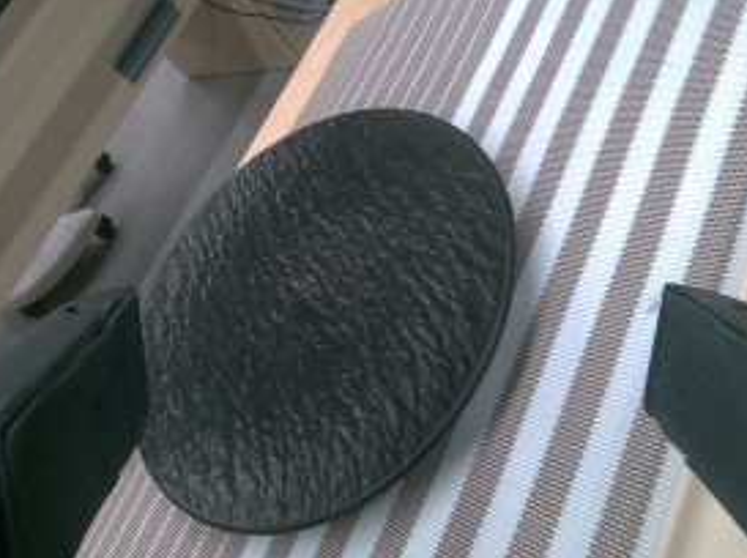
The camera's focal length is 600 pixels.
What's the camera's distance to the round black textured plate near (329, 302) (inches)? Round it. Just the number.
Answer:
11
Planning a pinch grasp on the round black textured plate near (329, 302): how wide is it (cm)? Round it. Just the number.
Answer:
20
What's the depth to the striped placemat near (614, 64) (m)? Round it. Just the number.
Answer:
0.26
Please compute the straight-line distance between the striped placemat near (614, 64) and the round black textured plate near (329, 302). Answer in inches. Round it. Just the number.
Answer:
6
